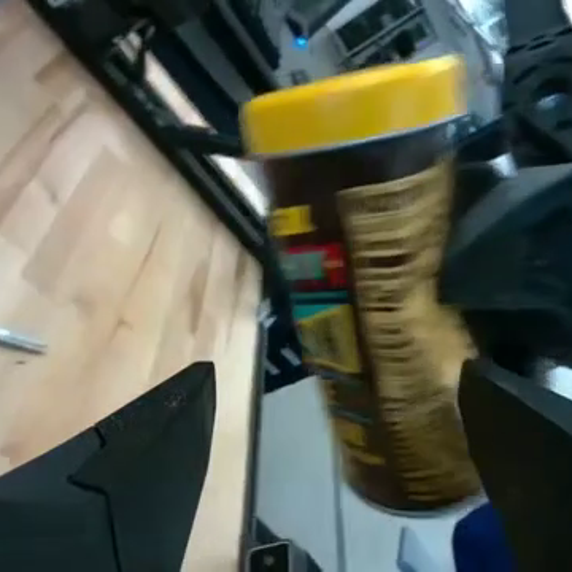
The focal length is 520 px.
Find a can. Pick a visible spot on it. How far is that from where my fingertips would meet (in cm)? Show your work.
Where the fingertips would meet: at (341, 380), depth ~ 11.0 cm
Can: at (347, 134), depth ~ 10.6 cm
Forward = object depth - fingertip depth = 10.6 - 11.0 = -0.4 cm
Right of the fingertips ~ 0.1 cm
Down from the fingertips ~ -5.1 cm
Total distance = sqrt(forward**2 + right**2 + down**2) = sqrt((-0.4)**2 + 0.1**2 + (-5.1)**2) = 5.1 cm
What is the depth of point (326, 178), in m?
0.111
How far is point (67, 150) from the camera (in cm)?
47.5
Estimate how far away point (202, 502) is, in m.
0.426
